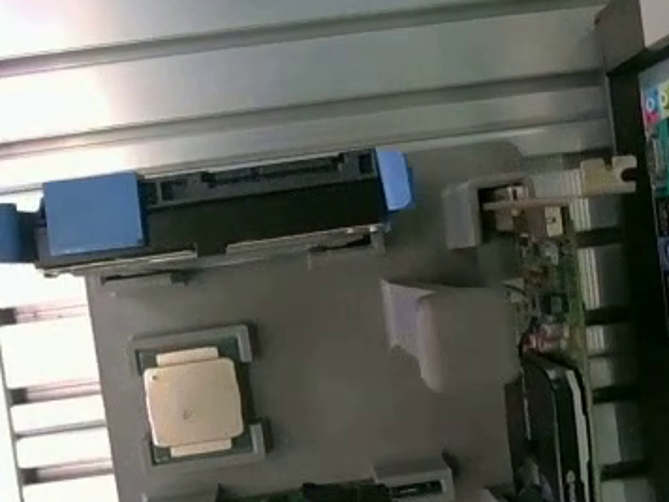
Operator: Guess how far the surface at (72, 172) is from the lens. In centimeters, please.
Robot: Maybe 36.1 cm.
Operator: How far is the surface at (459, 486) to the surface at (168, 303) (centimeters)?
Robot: About 16.8 cm.
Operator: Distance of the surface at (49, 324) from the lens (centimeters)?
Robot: 35.9 cm or so.
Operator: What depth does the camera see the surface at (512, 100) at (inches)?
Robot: I'd estimate 14.7 in.
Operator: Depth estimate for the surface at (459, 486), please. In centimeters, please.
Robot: The surface at (459, 486) sits about 36.1 cm away.
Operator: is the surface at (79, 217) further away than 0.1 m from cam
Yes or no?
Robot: yes
